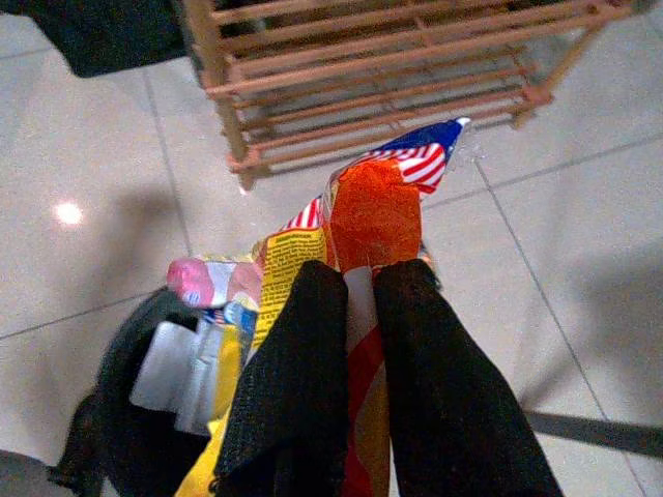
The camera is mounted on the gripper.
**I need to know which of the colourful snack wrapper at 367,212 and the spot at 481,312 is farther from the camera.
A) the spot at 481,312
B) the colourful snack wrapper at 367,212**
A) the spot at 481,312

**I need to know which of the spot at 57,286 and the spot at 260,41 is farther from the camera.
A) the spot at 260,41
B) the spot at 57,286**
B) the spot at 57,286

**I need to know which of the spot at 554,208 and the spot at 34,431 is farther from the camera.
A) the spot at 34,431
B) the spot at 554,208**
B) the spot at 554,208

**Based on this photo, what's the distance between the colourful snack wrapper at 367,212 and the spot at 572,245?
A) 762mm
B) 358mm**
A) 762mm

